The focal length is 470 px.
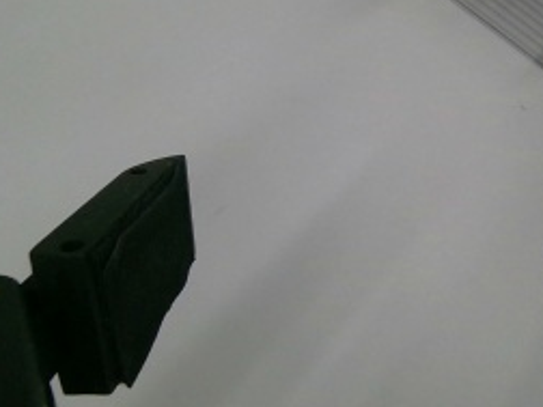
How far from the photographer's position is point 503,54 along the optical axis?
297 millimetres

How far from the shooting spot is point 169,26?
0.273m

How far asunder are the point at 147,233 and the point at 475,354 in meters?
0.183

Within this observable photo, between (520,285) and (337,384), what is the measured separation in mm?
109

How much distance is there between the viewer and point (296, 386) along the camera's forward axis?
199 mm

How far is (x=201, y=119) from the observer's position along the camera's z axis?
24.9cm

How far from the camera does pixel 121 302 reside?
78 mm

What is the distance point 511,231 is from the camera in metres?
0.240

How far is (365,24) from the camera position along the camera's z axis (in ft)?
0.962

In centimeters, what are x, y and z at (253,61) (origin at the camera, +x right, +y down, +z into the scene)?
(-1.0, -8.2, 27.0)

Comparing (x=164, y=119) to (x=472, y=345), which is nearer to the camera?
(x=472, y=345)

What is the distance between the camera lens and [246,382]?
0.649 feet

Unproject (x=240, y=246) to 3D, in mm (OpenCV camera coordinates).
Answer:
(-13, 20, 222)

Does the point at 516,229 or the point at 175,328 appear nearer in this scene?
the point at 175,328

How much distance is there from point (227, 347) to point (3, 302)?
0.141 m

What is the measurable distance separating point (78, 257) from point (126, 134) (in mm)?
180

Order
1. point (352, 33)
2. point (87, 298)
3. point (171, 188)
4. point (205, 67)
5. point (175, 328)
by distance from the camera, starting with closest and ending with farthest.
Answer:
point (87, 298), point (171, 188), point (175, 328), point (205, 67), point (352, 33)

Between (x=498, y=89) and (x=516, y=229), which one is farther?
(x=498, y=89)

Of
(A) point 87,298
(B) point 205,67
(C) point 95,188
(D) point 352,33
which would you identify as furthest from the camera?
(D) point 352,33

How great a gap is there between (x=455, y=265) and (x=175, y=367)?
5.46 inches

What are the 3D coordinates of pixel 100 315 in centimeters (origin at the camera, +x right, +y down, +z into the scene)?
(-2.5, 1.7, 7.4)

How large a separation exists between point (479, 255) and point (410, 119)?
8.7cm

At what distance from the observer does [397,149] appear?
0.254 meters
